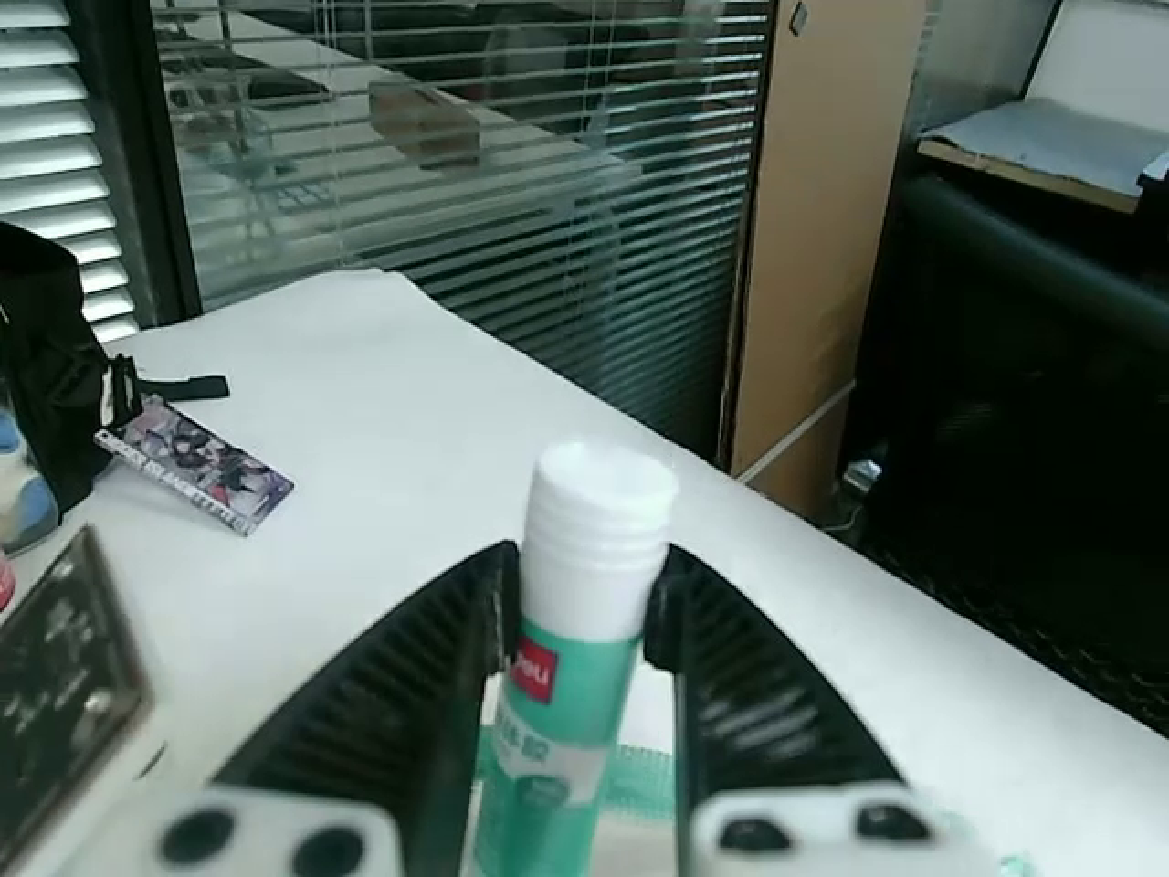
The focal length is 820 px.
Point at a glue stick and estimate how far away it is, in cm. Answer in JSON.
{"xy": [594, 547], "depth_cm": 12.7}
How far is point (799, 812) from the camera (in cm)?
8.1
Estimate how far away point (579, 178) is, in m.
1.013
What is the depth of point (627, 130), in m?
1.047
